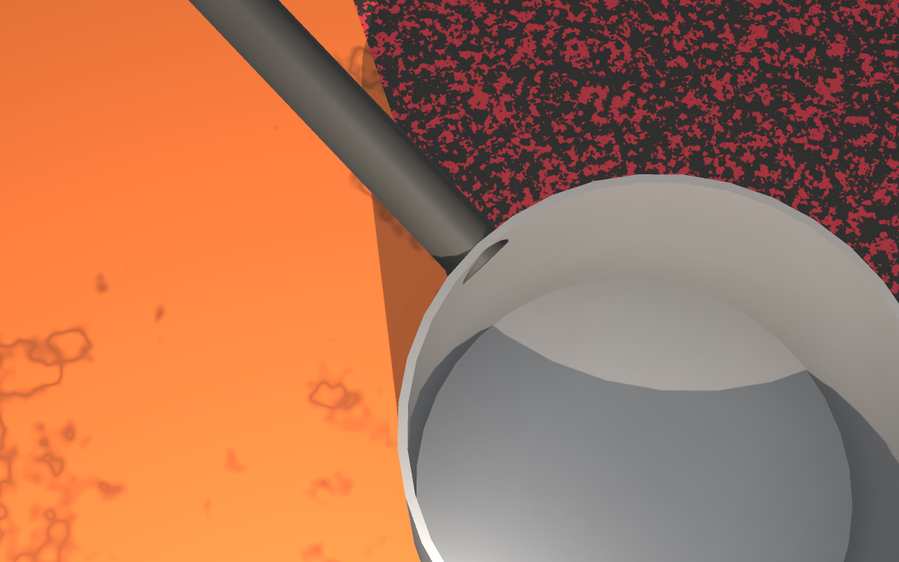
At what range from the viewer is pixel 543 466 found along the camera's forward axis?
0.576 meters

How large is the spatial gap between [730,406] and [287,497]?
167mm

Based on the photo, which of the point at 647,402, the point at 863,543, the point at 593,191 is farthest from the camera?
the point at 647,402

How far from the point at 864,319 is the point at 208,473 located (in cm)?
23.9

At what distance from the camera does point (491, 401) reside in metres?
0.584

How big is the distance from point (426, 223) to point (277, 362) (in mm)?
112

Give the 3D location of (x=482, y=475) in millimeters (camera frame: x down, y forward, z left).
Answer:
(71, 575, -12)

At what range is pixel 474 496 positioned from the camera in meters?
0.572

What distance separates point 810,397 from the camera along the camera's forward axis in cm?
58.6

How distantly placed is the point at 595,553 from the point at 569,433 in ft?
0.146

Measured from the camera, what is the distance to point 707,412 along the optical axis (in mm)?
584

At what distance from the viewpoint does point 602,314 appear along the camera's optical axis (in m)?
0.595

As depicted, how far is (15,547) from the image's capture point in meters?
0.568

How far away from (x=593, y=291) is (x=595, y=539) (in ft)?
0.307

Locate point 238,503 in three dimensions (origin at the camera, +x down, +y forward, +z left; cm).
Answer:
(8.1, 57.4, 7.7)

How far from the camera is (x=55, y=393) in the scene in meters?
0.586

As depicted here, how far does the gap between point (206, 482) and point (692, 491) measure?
177 mm

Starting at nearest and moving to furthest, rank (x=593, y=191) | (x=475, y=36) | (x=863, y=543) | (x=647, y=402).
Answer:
(x=593, y=191) < (x=863, y=543) < (x=647, y=402) < (x=475, y=36)

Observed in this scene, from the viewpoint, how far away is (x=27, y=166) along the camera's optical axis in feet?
2.017

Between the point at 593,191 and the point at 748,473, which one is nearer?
the point at 593,191

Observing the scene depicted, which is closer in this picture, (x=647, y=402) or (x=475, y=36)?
(x=647, y=402)

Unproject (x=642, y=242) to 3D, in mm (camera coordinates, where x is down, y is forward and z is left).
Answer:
(-14, 563, -69)
